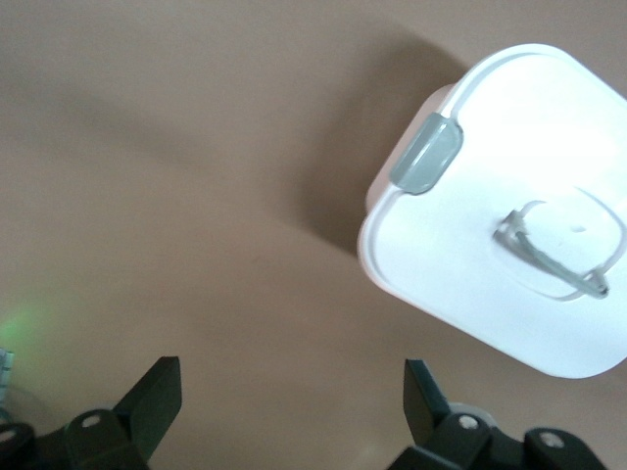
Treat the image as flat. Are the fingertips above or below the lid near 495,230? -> Below.
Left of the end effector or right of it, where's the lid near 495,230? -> Right.
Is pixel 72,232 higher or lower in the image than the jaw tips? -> Higher.
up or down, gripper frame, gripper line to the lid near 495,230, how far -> Up 5.3cm.
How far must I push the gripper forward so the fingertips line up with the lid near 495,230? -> ~19.3cm.
